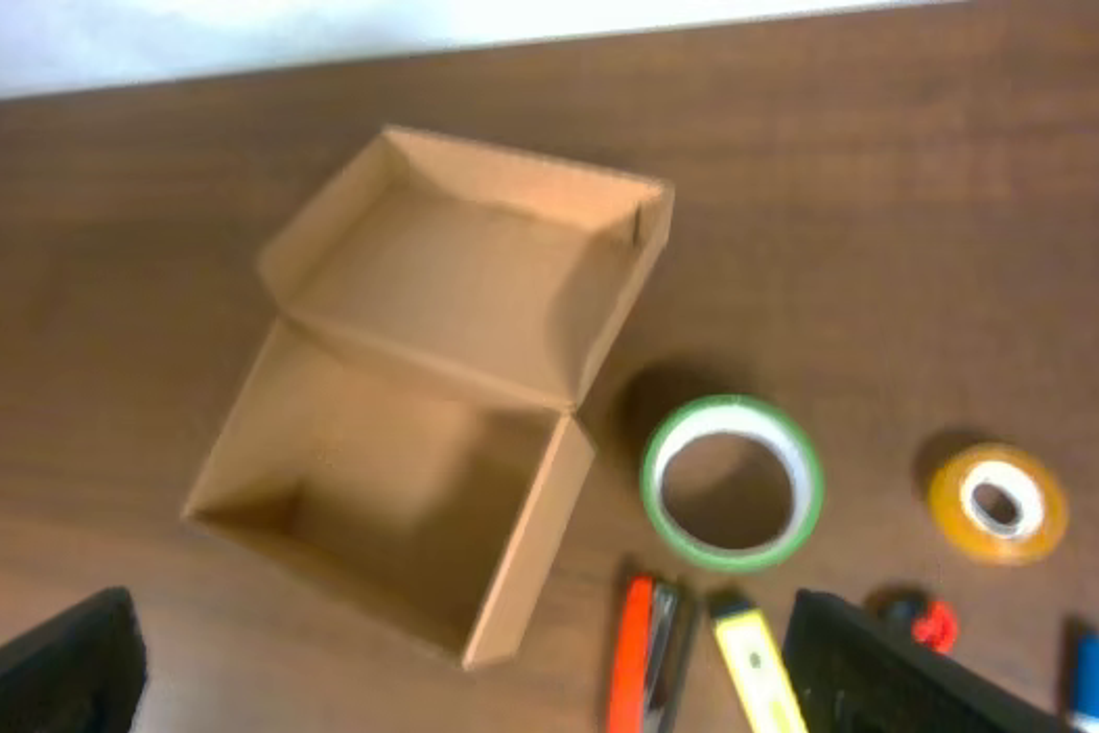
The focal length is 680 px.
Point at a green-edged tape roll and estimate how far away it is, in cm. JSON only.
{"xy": [715, 416], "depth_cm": 37.5}
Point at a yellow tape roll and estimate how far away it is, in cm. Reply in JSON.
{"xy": [1012, 539], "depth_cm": 33.6}
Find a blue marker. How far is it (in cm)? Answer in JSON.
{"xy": [1095, 650], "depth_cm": 31.9}
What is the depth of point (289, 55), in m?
0.607
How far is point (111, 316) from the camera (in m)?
0.590
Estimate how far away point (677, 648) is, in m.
0.374
